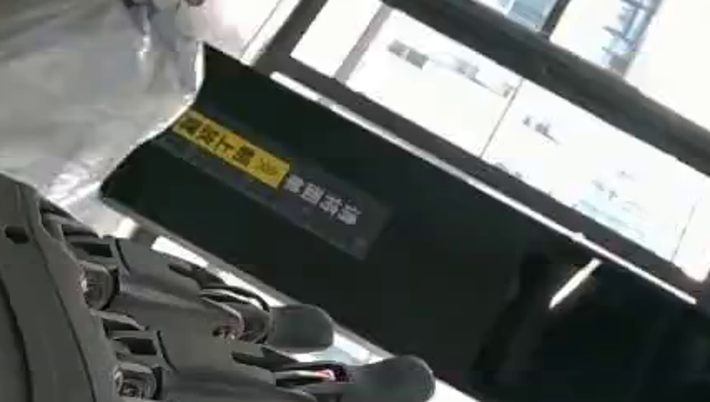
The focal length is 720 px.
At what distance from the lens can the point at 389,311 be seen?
1.718 feet

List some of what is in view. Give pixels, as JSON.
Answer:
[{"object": "parcel", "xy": [50, 110]}]

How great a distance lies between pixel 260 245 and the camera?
53.2 centimetres

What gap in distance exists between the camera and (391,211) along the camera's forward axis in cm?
54.3

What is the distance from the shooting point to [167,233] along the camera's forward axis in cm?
53.7

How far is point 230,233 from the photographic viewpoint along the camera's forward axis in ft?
1.753

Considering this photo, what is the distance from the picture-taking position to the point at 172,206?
1.765ft
